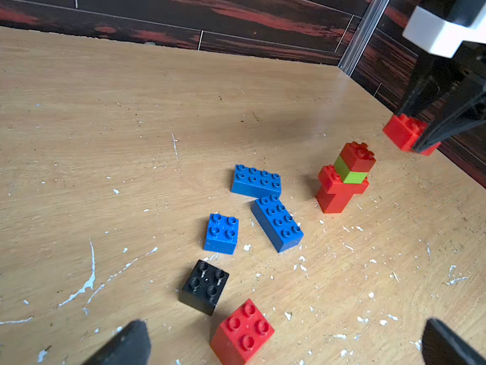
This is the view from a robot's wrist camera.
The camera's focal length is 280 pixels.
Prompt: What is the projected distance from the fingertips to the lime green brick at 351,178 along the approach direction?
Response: around 25.4 centimeters

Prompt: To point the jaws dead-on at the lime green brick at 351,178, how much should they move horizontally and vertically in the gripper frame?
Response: 9.3 centimeters right, 8.0 centimeters down

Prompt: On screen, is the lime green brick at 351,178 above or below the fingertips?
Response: above

